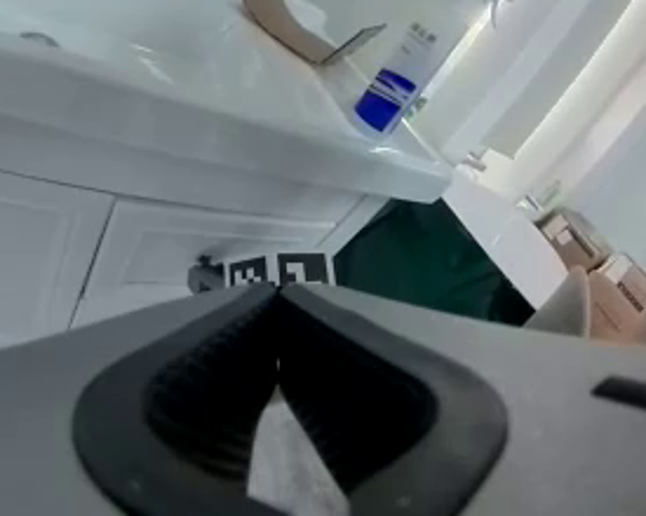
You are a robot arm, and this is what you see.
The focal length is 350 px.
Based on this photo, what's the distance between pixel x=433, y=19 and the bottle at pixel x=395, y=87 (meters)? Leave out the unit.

0.09

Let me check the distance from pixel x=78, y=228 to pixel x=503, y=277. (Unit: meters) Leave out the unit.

0.76

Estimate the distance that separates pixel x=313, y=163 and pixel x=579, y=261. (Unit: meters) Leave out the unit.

3.02

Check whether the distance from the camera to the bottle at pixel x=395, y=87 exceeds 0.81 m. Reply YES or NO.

NO

